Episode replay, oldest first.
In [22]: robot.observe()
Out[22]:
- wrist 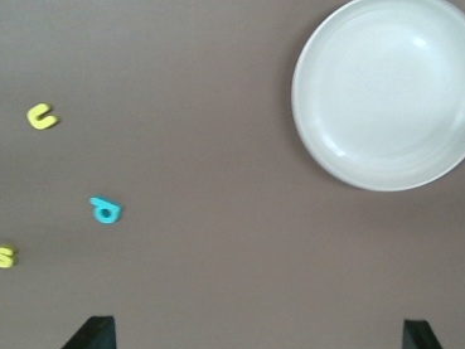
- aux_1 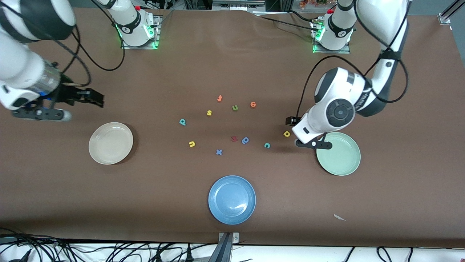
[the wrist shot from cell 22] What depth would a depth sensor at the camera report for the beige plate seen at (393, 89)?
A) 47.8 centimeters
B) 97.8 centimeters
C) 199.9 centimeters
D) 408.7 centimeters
A)

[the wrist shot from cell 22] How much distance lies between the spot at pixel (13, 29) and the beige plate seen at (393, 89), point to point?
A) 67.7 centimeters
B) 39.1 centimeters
B)

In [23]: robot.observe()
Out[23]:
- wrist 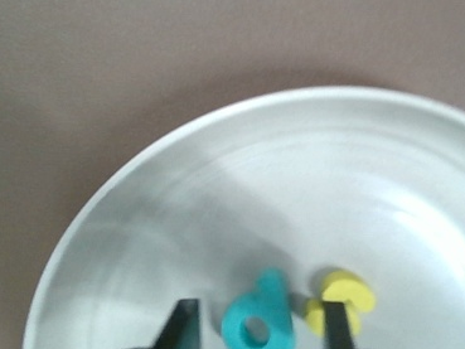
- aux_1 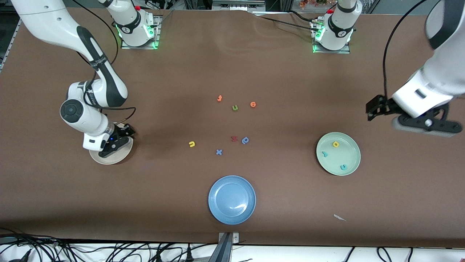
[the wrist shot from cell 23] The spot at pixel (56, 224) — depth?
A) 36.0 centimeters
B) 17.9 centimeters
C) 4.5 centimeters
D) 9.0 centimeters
B)

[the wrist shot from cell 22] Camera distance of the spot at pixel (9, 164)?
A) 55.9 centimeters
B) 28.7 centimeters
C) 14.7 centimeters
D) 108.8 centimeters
A)

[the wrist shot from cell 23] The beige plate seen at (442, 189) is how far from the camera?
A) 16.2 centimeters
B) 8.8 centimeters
A)

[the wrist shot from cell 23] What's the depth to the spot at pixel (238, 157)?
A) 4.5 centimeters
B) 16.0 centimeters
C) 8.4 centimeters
B)

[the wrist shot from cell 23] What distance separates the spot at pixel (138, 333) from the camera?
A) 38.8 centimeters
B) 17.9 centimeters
B)

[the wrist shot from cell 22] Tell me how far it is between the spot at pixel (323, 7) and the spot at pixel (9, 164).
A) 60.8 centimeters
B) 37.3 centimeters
B)

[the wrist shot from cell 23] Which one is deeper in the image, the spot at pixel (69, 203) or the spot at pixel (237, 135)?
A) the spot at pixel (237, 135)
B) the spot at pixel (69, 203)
B)

